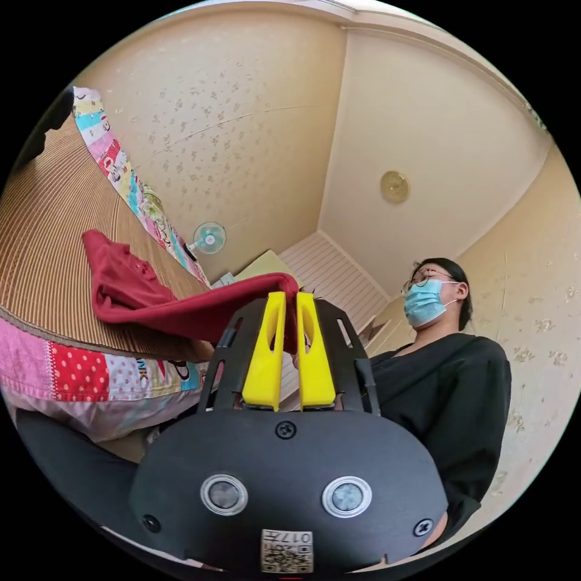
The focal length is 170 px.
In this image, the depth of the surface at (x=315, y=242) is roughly 395 centimetres.
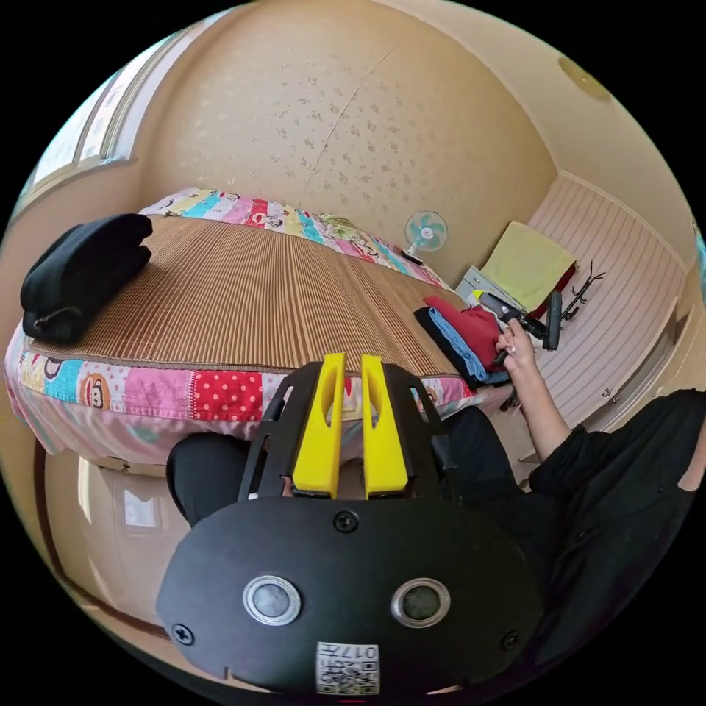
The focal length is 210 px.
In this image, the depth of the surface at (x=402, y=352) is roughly 67 centimetres.
